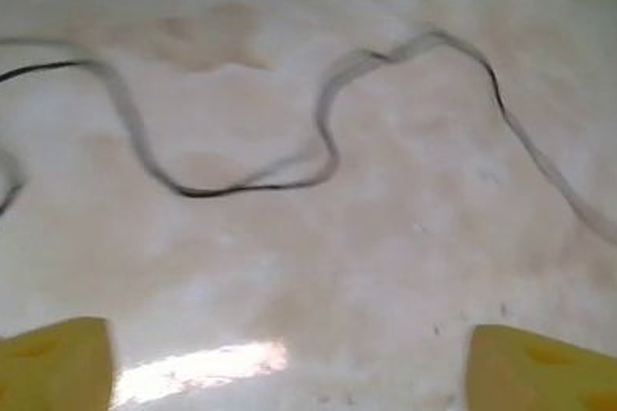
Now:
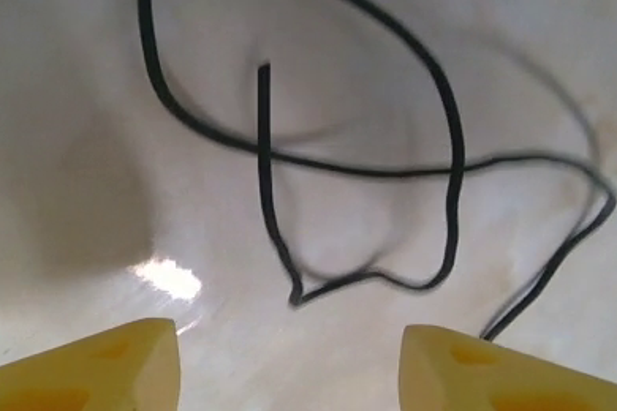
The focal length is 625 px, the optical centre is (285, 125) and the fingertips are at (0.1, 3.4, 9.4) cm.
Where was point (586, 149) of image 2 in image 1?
[64, 53]
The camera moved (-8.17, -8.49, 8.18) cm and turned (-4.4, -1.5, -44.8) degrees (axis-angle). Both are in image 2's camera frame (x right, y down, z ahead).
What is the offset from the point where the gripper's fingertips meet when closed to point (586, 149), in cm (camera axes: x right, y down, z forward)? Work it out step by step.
In image 1: (64, 53)
Lens distortion: small
Corrected for the turn = (64, 53) rotated by (4.4, 1.5, 44.8) degrees = (210, -122)
Parallax in x = 210 - 586 = -376 px
Pixels from centre = 210 - 285 = -75 px
Depth = (focal length · move right - pixels from centre · move ahead) / parallax = (625 · (-8.17) - (-75) · 8.18) / (-376) = (-5106.25 - (-613.5)) / (-376) = -4492.75 / (-376) = 11.9 cm
Right of the camera = (x - centre x) · depth / focal length = (586 - 285) · 11.9 / 625 = 5.7 cm
Down from the camera = (y - centre y) · depth / focal length = (149 - 125) · 11.9 / 625 = 0.5 cm
Offset = (right, down, depth) - fingertips = (5.7, 0.5, 11.9) - (0.1, 3.4, 9.4) = (5.6, -2.9, 2.5) cm
Between the fingers? no
